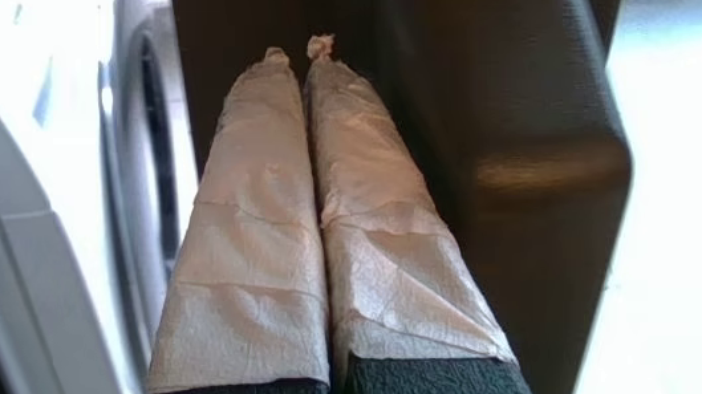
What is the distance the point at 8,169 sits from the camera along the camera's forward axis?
55.4 centimetres

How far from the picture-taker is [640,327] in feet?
4.554

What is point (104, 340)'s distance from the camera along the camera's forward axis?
2.210 ft

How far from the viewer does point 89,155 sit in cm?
68.2

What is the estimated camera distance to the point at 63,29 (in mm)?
678

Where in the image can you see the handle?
(500, 146)

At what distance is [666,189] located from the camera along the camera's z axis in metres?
1.563

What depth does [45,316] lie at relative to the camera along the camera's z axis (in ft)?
2.100
